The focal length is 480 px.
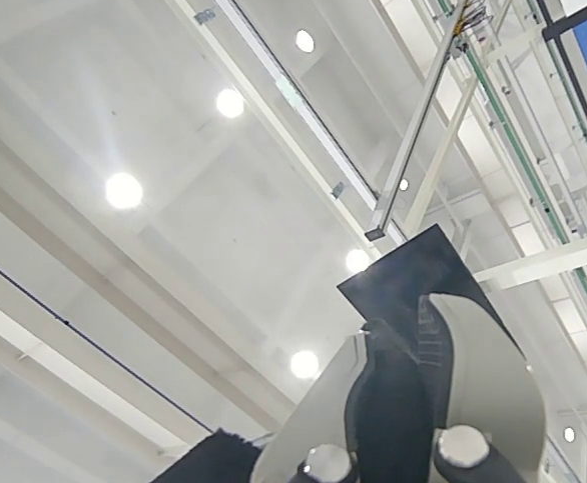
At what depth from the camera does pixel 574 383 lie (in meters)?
5.337

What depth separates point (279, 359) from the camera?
3.812 m

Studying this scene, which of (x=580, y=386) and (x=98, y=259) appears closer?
(x=98, y=259)

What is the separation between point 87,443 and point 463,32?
4498mm

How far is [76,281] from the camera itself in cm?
324.2

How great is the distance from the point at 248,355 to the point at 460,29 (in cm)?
348.0

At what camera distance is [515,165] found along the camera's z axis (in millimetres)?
4683

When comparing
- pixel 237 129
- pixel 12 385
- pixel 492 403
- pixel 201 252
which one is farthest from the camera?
pixel 237 129

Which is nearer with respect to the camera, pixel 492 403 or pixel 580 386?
pixel 492 403

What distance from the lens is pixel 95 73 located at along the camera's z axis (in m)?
3.596

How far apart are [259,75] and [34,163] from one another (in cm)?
161.3

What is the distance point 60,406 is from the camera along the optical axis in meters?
3.075

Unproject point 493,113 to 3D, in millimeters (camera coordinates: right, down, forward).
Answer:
(1872, -1244, 4706)

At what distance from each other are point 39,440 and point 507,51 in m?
4.808

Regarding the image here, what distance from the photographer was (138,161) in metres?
3.602

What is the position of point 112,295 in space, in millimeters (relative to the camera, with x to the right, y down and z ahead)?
(-1121, 372, 3266)

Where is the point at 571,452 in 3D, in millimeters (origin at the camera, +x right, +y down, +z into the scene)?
(3455, 2694, 5272)

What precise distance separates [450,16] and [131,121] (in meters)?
2.918

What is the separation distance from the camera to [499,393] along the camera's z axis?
9.2 centimetres

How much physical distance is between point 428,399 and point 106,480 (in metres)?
3.630

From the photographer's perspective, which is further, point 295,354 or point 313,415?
point 295,354

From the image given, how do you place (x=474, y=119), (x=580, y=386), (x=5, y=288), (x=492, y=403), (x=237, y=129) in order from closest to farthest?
(x=492, y=403) < (x=5, y=288) < (x=237, y=129) < (x=474, y=119) < (x=580, y=386)

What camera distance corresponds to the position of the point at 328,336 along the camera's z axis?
4.124m
